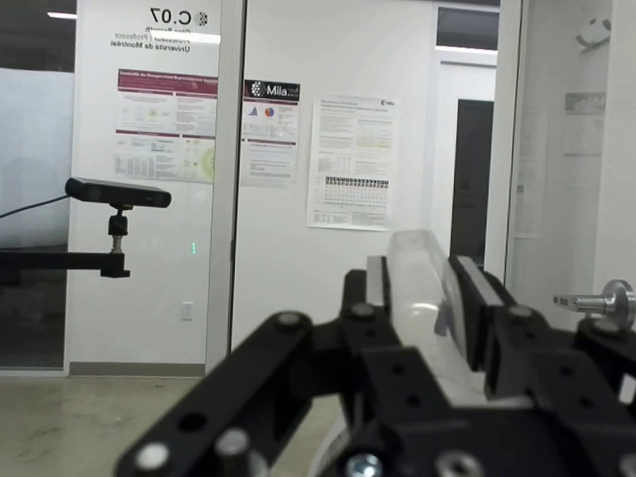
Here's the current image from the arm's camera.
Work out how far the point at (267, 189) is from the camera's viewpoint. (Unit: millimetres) 2932
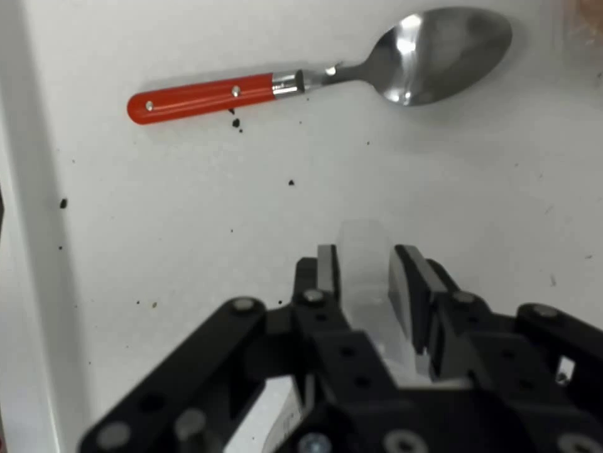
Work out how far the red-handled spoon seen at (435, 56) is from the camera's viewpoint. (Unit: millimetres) 215
